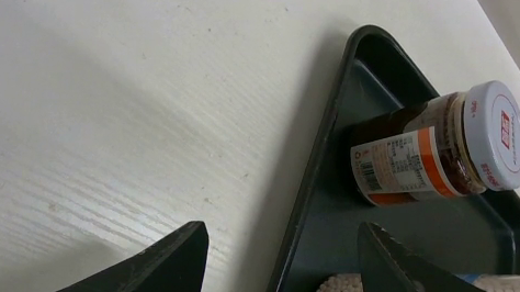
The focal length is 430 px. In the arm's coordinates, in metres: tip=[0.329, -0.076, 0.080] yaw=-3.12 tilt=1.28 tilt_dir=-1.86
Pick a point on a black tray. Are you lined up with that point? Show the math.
Black tray: at (486, 233)
Spot straight below the gripper: (181, 247)
Gap right in the picture: about 0.331 m
Gap up in the picture: about 0.039 m
Picture right, in the arm's axes = (cos(yaw), sin(yaw)) = (cos(-3.12), sin(-3.12)) = (-1.000, -0.022)
Picture up, in the arm's axes = (-sin(yaw), cos(yaw)) = (0.022, -1.000)
Move = gap right * picture right + gap up * picture up = 0.331 * (-1.000, -0.022) + 0.039 * (0.022, -1.000) = (-0.330, -0.046) m
Goal = tip + move = (0.329, -0.076) + (-0.330, -0.046) = (-0.001, -0.122) m
Distance to move = sqrt((-0.330)^2 + (-0.046)^2) = 0.333 m
Lined up (within 0.02 m)? 0.333 >= 0.02, so no
